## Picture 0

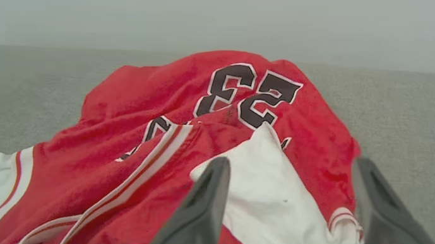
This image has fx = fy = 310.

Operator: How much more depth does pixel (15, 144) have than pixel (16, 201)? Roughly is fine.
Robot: about 7 cm
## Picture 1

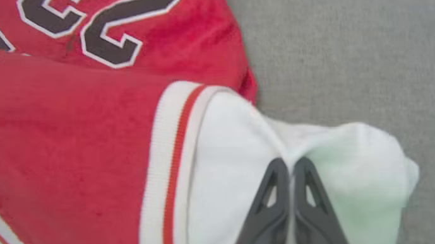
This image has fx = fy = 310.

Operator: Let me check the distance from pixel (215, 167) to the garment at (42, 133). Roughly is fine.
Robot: about 8 cm
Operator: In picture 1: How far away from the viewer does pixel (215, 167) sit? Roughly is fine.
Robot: about 12 cm
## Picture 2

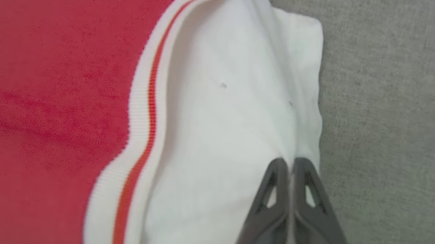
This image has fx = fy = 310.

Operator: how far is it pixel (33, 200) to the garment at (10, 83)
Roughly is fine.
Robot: about 6 cm
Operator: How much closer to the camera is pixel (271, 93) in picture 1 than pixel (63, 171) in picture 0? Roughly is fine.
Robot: 7 cm
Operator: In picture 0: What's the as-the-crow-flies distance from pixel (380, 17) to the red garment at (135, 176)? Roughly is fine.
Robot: about 48 cm
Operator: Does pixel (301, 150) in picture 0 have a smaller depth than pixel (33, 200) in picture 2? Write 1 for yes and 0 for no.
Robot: 0
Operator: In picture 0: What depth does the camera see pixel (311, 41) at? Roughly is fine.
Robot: about 57 cm
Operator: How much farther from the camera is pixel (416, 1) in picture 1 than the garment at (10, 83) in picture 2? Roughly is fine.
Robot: 5 cm
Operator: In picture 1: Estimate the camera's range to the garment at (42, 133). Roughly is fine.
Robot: about 15 cm
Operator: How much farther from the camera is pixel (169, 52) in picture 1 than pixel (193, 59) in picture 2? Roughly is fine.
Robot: 8 cm
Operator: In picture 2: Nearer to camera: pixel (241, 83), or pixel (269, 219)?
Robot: pixel (269, 219)
